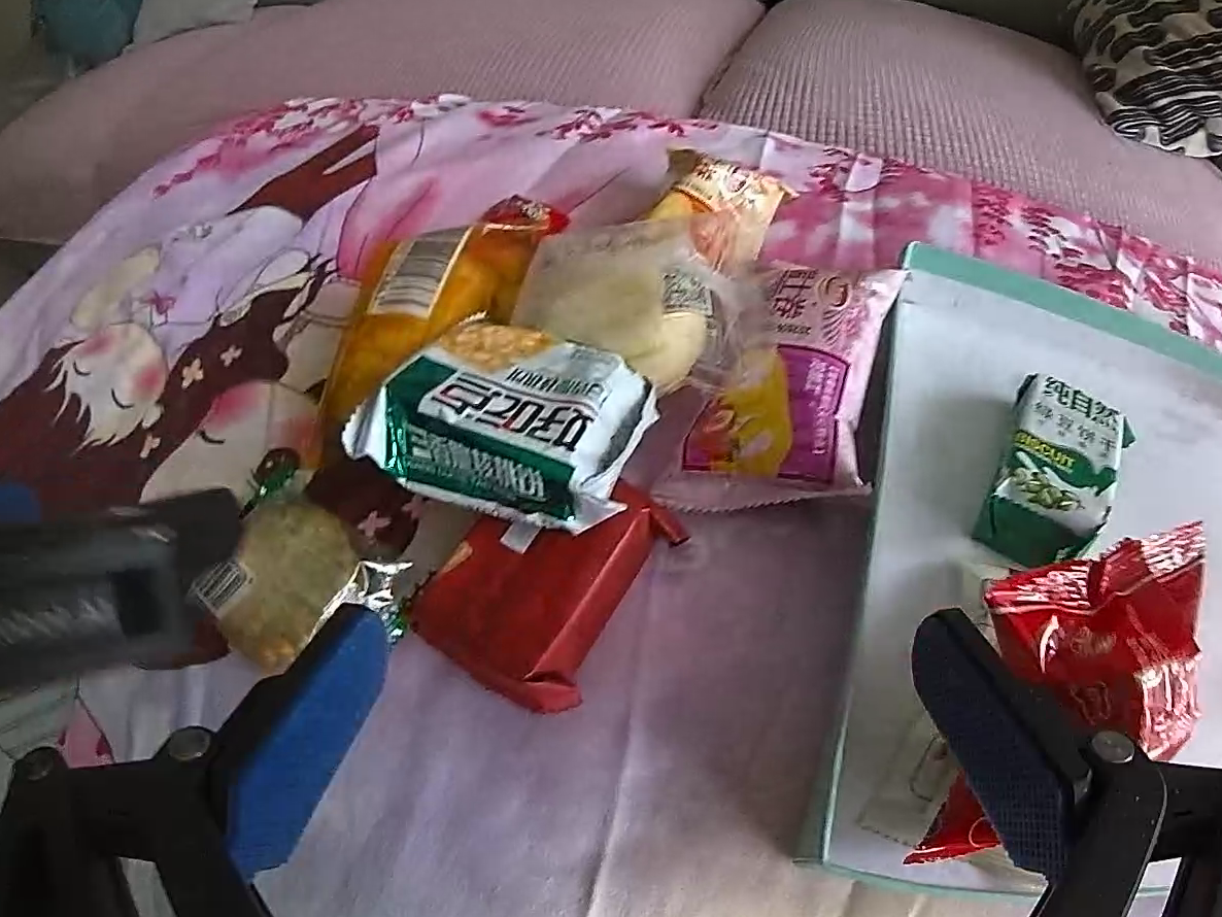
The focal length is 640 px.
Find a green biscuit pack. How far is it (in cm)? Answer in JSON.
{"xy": [1057, 471], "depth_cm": 17.0}
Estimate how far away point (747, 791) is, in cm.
14.2
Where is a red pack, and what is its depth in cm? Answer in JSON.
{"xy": [542, 605], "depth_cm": 15.3}
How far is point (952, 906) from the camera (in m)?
0.116
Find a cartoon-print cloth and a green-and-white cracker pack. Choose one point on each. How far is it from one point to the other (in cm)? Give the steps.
Cartoon-print cloth: pixel (532, 831), depth ≈ 13.5 cm
Green-and-white cracker pack: pixel (511, 430), depth ≈ 14.9 cm
Difference in the image plane ≈ 10.2 cm
Depth difference = 14.9 − 13.5 = 1.4 cm
Total distance = √(difference in the image plane² + depth difference²) = √(10.2² + 1.4²) = 10.3 cm
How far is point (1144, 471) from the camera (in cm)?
20.0
